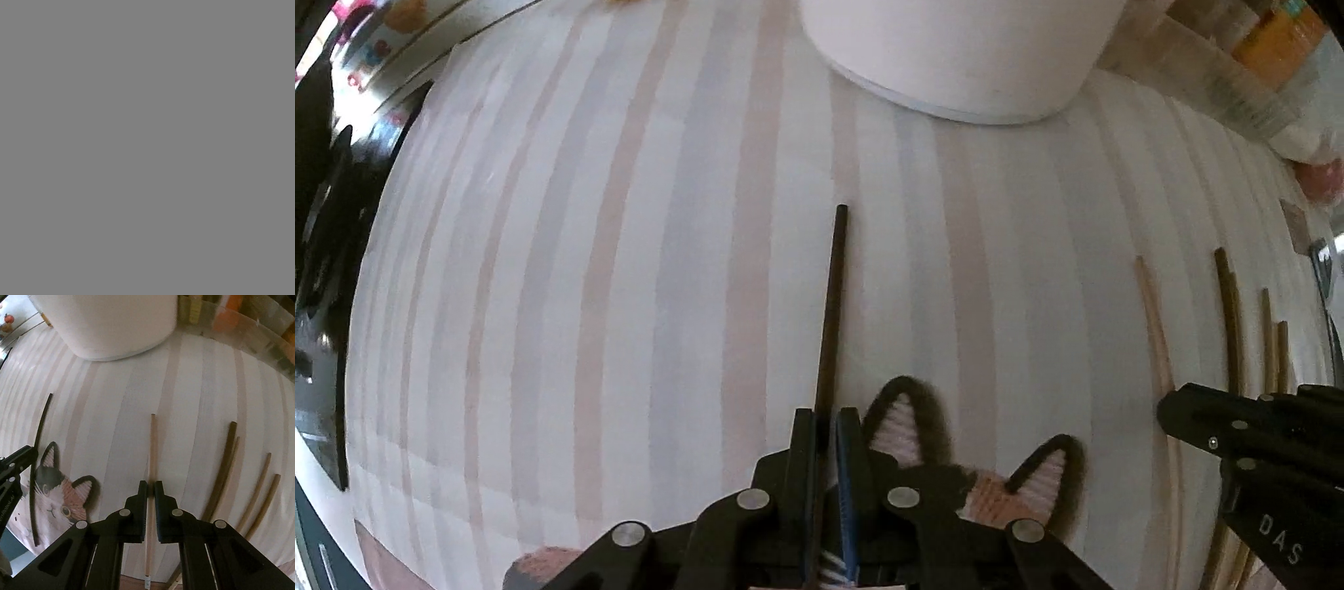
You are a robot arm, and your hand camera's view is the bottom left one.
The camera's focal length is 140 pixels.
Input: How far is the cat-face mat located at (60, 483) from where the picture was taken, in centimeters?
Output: 14 cm
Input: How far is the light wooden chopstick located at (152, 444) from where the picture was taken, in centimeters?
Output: 13 cm
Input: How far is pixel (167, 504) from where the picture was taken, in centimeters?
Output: 9 cm
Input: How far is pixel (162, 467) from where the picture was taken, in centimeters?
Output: 12 cm
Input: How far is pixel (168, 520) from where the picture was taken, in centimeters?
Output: 7 cm
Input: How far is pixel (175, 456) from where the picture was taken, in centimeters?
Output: 12 cm
